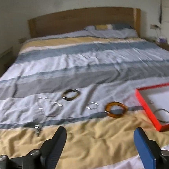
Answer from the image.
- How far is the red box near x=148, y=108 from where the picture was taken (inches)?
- 14.3 in
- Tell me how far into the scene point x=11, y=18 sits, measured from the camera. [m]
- 1.596 m
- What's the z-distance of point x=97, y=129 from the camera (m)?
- 0.355 m
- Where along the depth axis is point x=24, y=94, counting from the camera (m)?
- 0.579 m
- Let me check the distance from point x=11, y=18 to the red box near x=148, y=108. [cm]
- 234.6 cm
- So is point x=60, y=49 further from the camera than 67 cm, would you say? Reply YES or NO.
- YES
